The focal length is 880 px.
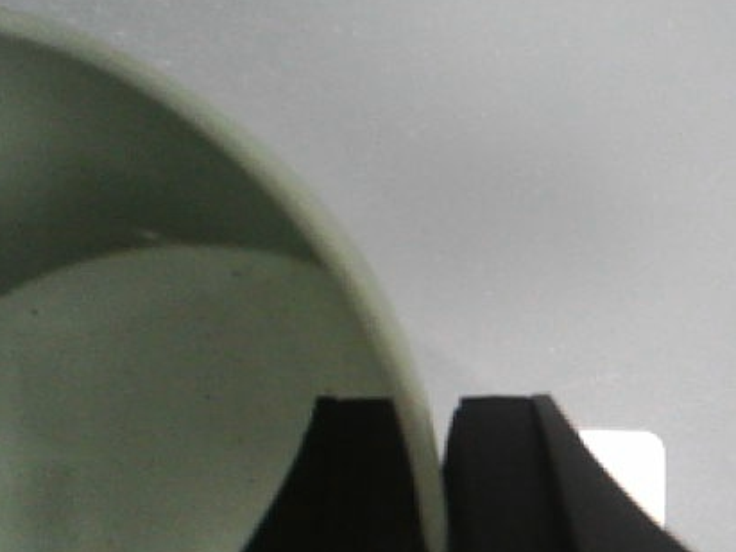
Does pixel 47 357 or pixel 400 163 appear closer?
pixel 47 357

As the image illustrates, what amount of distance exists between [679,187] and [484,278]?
0.170 ft

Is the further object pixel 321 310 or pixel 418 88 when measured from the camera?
pixel 418 88

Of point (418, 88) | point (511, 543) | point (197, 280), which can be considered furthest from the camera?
point (418, 88)

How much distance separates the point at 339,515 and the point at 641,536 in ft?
0.094

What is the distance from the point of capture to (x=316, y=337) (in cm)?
15.8

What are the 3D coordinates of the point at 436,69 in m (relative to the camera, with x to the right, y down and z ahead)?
(0.016, -0.049, 0.204)

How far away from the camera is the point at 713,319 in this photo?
0.689ft

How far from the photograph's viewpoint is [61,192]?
0.491 feet

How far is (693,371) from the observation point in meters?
0.211

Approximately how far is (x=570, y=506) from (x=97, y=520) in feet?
0.335

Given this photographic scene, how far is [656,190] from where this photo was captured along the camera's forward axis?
207 millimetres

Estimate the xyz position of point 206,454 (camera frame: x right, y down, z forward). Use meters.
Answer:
(-0.028, 0.031, 0.160)

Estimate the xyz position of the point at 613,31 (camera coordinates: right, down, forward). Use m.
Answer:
(0.058, -0.058, 0.204)

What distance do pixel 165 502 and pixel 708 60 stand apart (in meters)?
0.154

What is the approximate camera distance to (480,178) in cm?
20.7

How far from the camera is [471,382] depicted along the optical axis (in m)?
0.213

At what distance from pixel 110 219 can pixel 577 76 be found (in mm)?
113

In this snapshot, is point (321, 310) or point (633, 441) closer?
point (321, 310)

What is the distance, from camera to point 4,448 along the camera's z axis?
0.161m

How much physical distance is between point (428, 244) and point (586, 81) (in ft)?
0.177

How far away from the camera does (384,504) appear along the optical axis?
89 mm

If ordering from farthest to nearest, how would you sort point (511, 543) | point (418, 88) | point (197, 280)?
point (418, 88), point (197, 280), point (511, 543)
